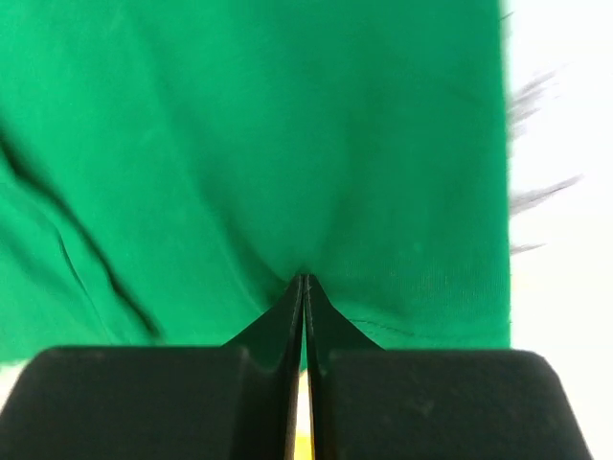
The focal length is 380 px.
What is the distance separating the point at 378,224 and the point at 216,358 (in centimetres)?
10.2

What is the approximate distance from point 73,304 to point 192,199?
3.68 inches

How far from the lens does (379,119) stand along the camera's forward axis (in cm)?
10.9

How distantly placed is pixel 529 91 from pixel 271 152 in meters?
0.076

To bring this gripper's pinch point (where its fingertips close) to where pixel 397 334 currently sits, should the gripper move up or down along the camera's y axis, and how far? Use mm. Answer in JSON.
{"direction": "down", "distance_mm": 22}

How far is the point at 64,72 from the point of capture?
4.85 inches

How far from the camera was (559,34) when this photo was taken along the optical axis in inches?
3.69

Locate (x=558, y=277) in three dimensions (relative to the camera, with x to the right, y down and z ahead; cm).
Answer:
(9.0, 1.5, 13.3)

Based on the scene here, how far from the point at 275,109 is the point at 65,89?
0.074 m

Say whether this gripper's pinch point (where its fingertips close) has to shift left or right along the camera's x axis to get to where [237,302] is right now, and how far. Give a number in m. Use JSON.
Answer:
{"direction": "left", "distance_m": 0.029}

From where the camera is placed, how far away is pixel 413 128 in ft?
0.357

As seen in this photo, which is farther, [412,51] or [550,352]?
[550,352]

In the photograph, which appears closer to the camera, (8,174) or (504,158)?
(504,158)

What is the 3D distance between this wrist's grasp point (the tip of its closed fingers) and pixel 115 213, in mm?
80

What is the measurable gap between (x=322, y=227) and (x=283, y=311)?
0.134 ft

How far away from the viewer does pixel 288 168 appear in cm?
12.4

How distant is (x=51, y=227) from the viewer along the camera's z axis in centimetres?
15.6

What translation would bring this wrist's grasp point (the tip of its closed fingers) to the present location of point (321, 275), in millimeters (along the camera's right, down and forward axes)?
(7, -3, -4)

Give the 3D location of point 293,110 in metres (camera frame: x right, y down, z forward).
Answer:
(-0.004, -0.037, 0.114)

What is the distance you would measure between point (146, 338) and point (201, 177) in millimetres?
96

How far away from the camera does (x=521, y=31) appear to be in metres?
0.094

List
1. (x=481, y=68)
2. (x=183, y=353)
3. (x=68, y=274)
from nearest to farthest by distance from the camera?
1. (x=183, y=353)
2. (x=481, y=68)
3. (x=68, y=274)

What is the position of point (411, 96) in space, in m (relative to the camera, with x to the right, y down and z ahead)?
(0.029, -0.038, 0.104)

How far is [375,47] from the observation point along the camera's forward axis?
0.324ft

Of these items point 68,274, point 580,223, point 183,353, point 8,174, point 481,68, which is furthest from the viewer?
point 68,274

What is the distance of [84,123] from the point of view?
13.3cm
